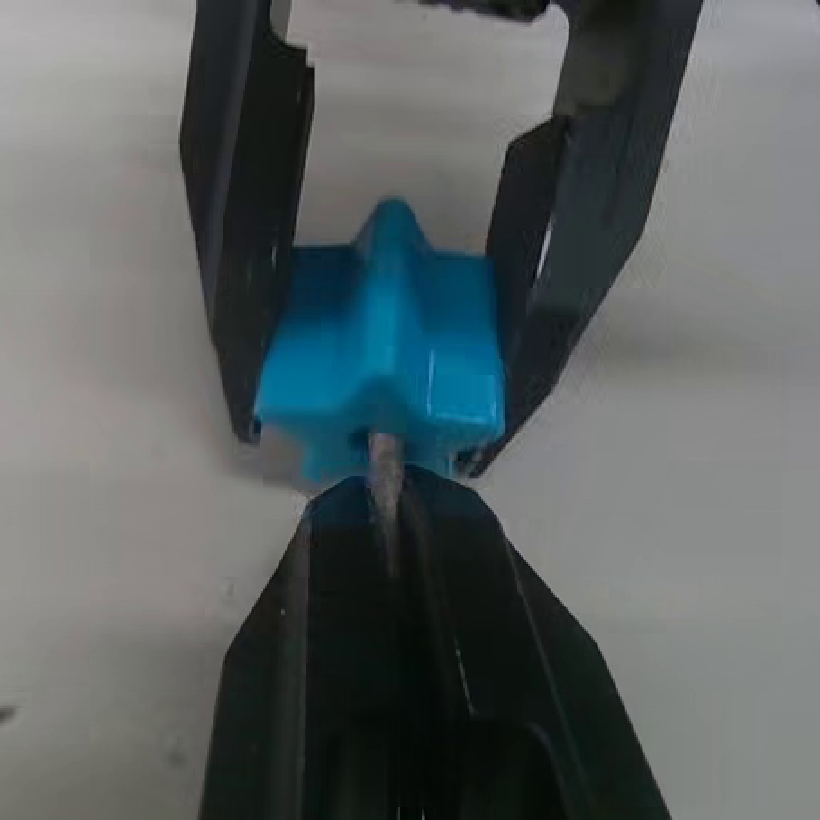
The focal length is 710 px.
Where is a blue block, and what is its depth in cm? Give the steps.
Location: (381, 368)
Opposite edges: (271, 345), (503, 332)
Span in the image = √((503 - 271)² + (345 - 332)²) = 232 px
Physical span ≈ 3.1 cm
Depth = focal length × physical span / span in the image = 710 × 3.1 / 232 = 9.5 cm
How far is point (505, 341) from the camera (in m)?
0.095
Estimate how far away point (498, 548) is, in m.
0.074
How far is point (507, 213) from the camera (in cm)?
9.9
